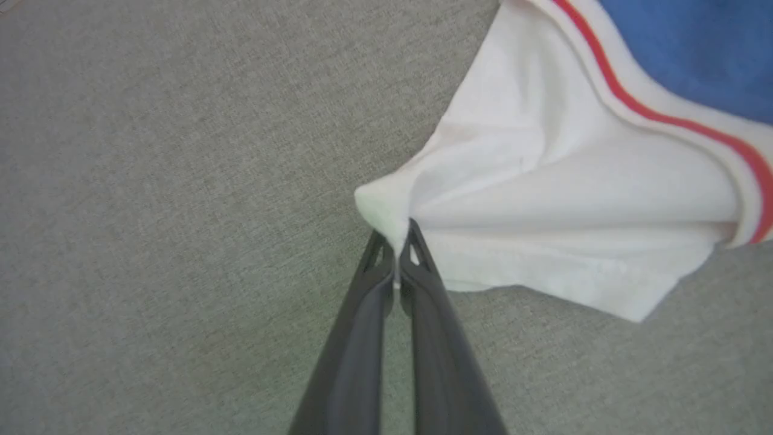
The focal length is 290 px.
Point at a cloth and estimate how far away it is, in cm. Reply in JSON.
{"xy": [578, 185], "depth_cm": 10.5}
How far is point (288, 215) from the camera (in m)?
0.116
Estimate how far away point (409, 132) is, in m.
0.112
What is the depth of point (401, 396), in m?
0.114
